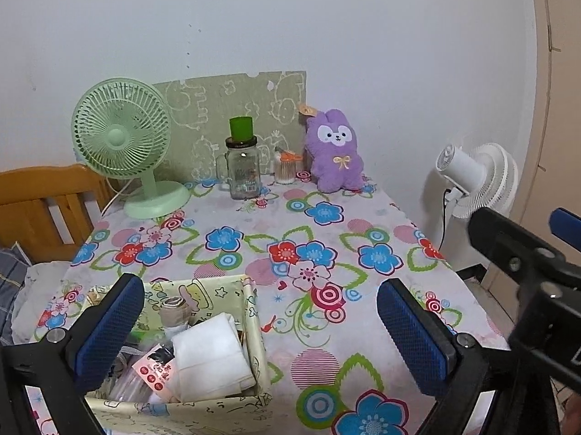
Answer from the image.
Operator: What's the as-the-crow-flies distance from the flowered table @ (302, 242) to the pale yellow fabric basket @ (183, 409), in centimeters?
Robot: approximately 37.8 cm
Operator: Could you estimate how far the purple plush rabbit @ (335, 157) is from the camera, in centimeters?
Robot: approximately 65.8 cm
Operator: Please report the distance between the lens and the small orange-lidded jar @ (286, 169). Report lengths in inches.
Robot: approximately 28.2 in
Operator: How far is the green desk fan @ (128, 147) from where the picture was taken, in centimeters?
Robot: approximately 49.9 cm
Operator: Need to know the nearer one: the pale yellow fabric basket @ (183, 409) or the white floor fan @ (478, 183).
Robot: the pale yellow fabric basket
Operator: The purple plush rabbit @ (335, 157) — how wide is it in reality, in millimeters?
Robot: approximately 130 mm
